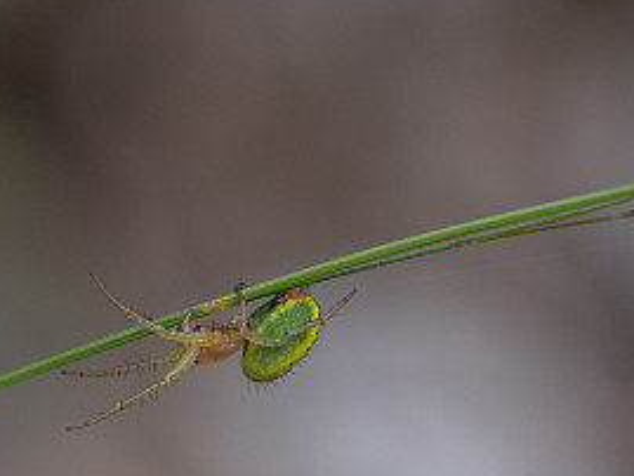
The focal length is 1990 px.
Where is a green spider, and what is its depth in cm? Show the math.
Pixel: (222, 342)
Edges: (67, 373), (357, 293)
Size in the image = sqrt((357 - 67)**2 + (373 - 293)**2) = 301 px
Real size ~ 1.3 cm
Depth = focal length * real size / size in the image = 1990 * 1.3 / 301 = 8.6 cm
